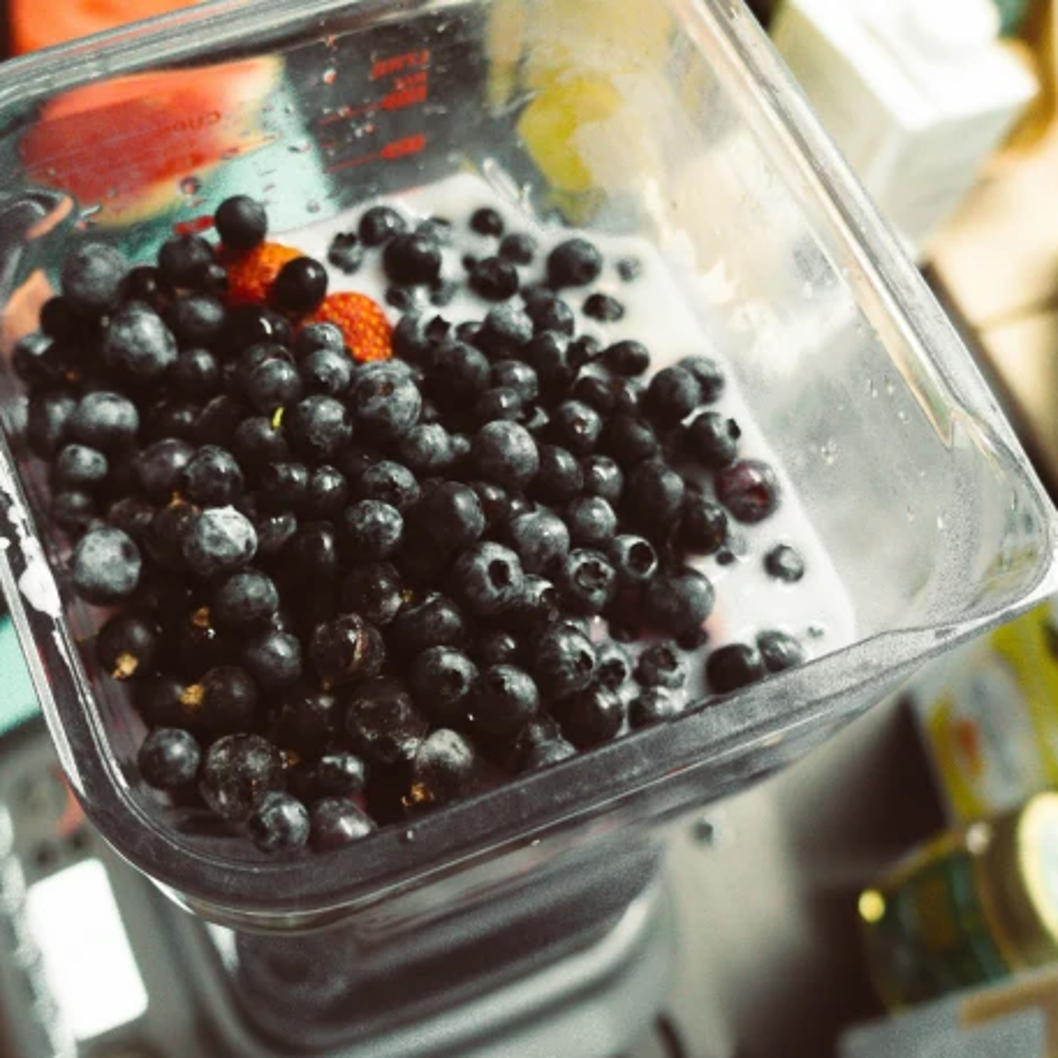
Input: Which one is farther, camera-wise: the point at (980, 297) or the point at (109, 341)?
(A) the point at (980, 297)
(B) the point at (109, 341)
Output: (A) the point at (980, 297)
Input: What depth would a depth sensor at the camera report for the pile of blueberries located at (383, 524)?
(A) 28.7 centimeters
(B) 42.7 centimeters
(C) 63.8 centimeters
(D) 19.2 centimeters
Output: (A) 28.7 centimeters
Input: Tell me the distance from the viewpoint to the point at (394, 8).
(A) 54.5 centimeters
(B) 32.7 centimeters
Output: (B) 32.7 centimeters
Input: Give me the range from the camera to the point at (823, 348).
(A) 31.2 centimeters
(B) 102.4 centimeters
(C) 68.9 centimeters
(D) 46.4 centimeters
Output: (A) 31.2 centimeters
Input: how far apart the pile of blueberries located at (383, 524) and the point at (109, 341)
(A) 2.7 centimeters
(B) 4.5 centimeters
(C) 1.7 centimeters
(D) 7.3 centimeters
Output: (D) 7.3 centimeters
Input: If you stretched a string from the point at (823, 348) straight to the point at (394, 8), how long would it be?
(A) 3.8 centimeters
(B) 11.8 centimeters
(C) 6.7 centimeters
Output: (B) 11.8 centimeters
